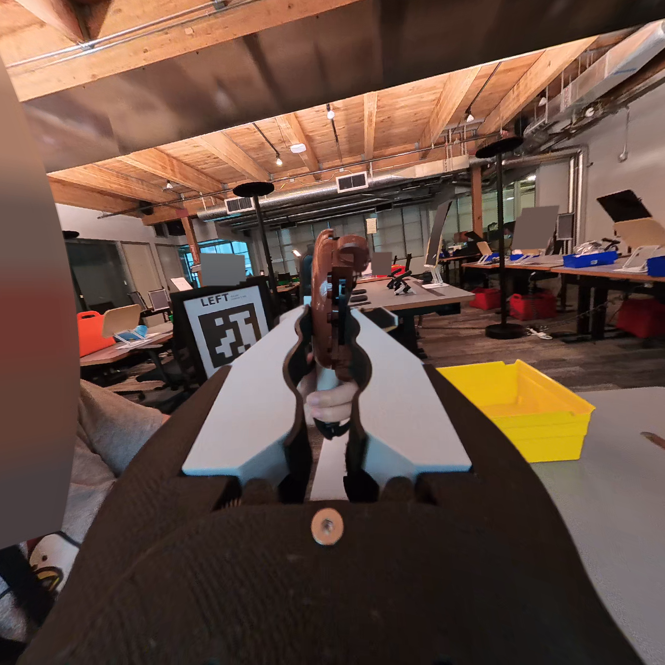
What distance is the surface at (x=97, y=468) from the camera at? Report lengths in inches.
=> 14
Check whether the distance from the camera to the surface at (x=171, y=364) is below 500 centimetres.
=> Yep.
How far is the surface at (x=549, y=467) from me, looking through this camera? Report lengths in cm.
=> 45
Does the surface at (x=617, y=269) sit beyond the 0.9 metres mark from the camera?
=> Yep.
